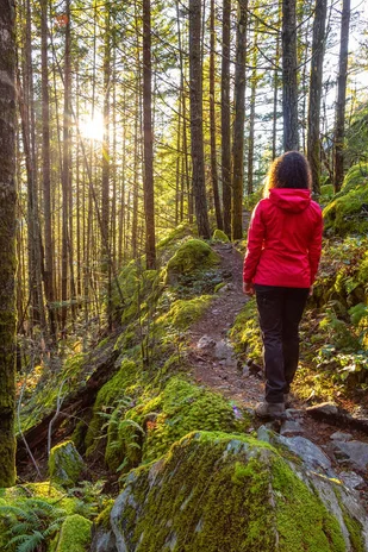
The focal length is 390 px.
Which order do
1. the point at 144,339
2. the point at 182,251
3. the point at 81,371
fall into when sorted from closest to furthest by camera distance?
the point at 144,339 → the point at 81,371 → the point at 182,251

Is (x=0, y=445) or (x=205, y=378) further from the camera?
(x=205, y=378)

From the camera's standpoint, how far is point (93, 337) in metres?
9.35

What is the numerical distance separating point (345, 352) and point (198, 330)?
240cm

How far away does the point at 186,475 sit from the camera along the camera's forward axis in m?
2.01

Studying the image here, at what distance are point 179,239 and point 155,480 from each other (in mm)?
10544

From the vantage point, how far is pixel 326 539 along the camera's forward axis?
172 cm

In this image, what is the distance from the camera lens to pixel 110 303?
911cm

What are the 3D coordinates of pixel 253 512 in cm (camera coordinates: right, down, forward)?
(28, 97, 168)

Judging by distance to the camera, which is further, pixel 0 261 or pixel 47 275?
pixel 47 275

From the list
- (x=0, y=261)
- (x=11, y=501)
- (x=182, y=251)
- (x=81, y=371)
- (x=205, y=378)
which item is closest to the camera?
(x=11, y=501)

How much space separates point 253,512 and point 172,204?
21.8m

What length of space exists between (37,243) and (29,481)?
642 cm

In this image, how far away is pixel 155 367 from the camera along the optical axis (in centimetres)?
482

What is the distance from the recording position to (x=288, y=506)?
1.70 metres

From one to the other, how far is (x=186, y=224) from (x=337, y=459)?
1246 centimetres

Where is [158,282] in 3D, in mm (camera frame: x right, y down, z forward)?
(-544, 136, 8471)

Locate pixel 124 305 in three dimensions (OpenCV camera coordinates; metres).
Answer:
(-1.35, 0.65, 8.86)

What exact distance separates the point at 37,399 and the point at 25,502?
5.07 m

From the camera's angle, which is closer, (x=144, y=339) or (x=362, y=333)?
(x=362, y=333)

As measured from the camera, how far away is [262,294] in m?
3.34

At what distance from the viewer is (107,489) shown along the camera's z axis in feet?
11.4

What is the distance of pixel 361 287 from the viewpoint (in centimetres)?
429
